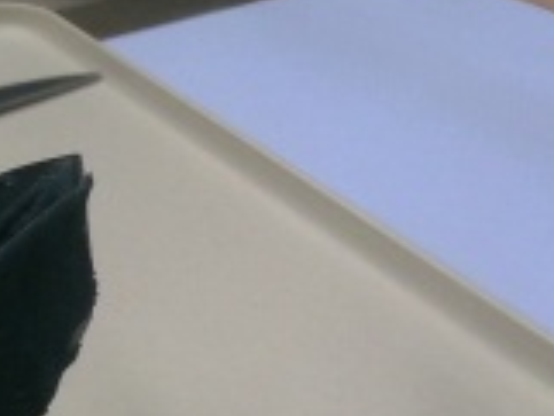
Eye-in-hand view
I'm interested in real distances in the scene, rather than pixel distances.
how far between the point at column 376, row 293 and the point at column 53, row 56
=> 8.3 in
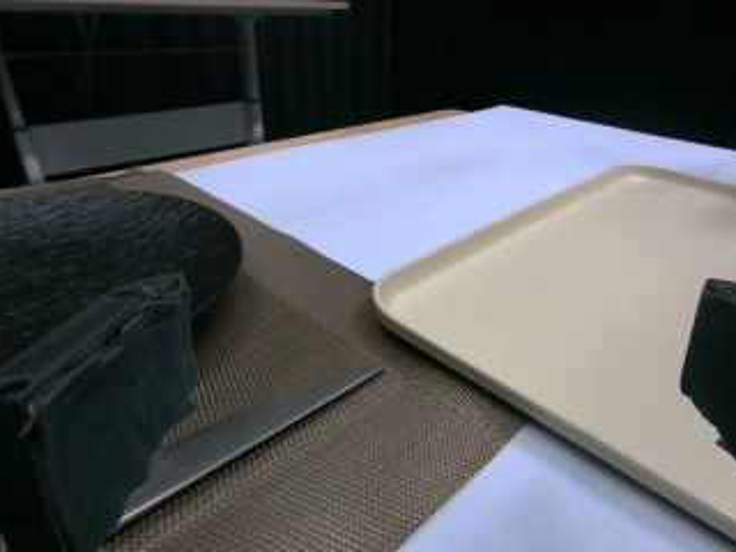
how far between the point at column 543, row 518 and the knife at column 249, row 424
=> 4.3 in
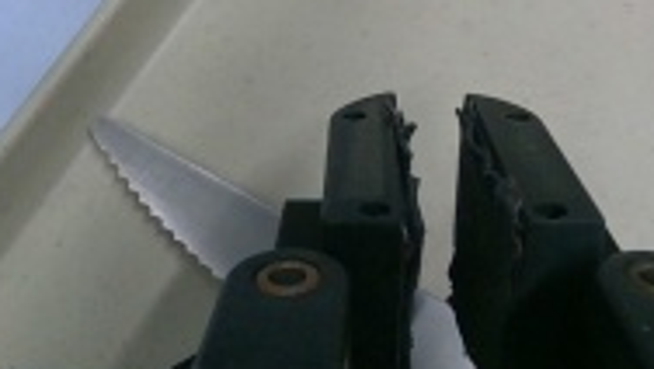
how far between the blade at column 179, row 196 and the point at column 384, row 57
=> 1.8 in
